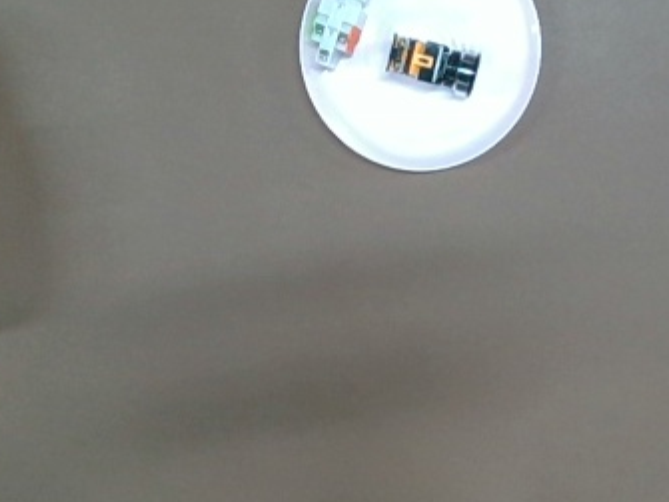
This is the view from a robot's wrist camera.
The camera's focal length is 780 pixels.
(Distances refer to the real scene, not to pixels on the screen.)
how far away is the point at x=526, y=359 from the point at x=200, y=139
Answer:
32.0 centimeters
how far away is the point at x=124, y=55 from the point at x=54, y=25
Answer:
6.0 centimeters
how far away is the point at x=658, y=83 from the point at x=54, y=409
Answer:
57.5 centimeters
